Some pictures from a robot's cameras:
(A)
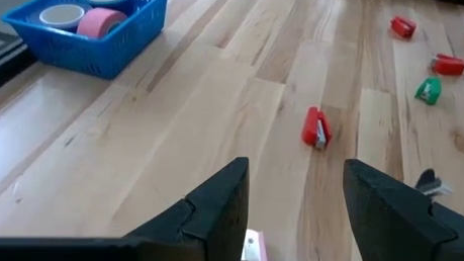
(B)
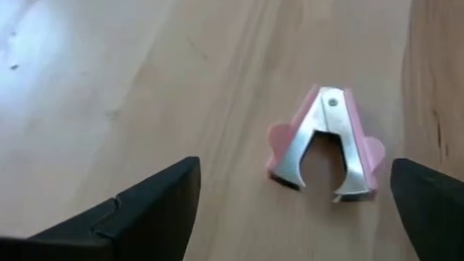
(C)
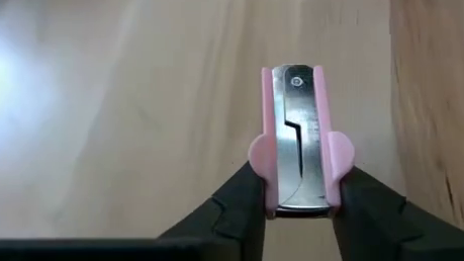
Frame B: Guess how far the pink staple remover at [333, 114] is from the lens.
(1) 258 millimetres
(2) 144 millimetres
2
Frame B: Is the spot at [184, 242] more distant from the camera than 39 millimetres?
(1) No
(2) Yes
2
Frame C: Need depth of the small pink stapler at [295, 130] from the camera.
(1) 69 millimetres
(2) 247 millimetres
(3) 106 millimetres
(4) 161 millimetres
3
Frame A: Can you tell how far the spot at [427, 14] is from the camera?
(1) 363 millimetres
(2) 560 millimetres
2
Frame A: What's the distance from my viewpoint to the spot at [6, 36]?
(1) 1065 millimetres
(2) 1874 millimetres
2
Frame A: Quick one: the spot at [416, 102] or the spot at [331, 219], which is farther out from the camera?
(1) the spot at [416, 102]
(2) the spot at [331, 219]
1
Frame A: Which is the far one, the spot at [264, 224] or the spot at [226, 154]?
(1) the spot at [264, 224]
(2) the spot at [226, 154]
2
